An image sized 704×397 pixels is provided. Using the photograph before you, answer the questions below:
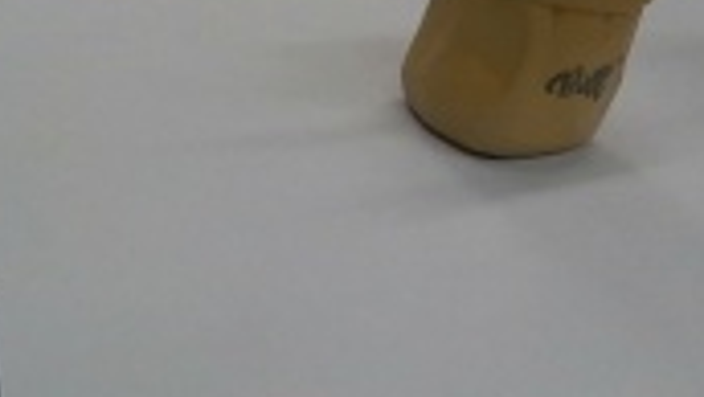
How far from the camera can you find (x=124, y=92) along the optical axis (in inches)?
12.93

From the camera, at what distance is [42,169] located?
0.273 meters

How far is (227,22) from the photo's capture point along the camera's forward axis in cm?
40.3

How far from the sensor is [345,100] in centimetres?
35.7

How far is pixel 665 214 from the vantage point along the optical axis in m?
0.327

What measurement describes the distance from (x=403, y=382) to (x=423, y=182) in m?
0.106

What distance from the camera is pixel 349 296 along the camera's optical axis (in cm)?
24.7

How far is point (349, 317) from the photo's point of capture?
0.239 metres

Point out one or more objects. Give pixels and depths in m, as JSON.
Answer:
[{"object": "tan pouch-shaped holder", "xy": [530, 30], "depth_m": 0.312}]

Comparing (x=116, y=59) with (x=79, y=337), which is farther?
(x=116, y=59)

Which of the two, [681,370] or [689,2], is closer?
[681,370]

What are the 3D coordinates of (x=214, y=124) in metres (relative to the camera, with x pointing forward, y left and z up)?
(0.319, 0.048, 0.025)

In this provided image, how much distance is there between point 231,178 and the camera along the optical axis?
290 millimetres

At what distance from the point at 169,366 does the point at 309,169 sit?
0.111m

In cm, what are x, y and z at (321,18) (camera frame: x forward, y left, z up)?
(43.2, 1.5, 8.4)

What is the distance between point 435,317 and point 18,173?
132 mm

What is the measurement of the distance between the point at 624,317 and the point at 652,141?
0.459 feet

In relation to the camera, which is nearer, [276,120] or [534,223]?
[534,223]
